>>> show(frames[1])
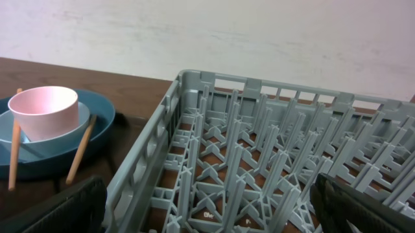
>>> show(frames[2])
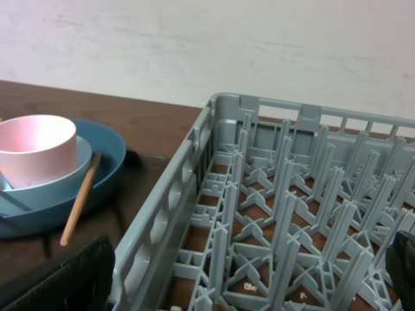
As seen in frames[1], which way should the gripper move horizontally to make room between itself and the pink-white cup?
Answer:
Right
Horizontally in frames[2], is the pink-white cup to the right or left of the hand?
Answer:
Left
